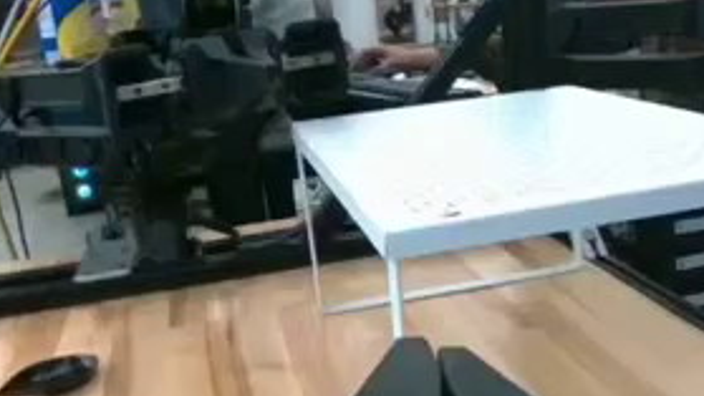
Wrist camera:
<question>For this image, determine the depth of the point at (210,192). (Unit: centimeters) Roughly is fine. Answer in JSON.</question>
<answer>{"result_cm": 77}</answer>
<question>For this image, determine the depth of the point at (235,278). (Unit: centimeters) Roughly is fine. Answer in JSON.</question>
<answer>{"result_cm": 72}</answer>
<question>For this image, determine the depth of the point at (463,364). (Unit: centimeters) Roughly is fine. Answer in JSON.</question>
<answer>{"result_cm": 10}</answer>
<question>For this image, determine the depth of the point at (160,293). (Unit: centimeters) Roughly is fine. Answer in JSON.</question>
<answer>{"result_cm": 70}</answer>
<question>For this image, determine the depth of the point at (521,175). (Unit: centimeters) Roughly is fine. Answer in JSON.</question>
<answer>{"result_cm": 38}</answer>
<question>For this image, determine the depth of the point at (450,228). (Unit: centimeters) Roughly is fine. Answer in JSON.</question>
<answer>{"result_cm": 32}</answer>
